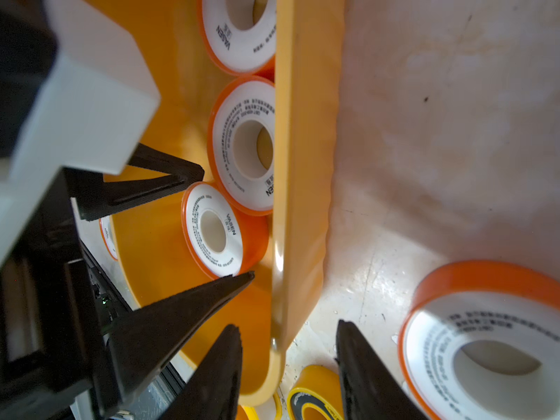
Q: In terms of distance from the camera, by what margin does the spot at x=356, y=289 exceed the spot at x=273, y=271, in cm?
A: 4.9 cm
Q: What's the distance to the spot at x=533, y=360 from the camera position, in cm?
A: 9.5 cm
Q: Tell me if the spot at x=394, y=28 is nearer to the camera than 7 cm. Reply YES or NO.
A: NO
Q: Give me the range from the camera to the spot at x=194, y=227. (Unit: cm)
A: 18.2 cm
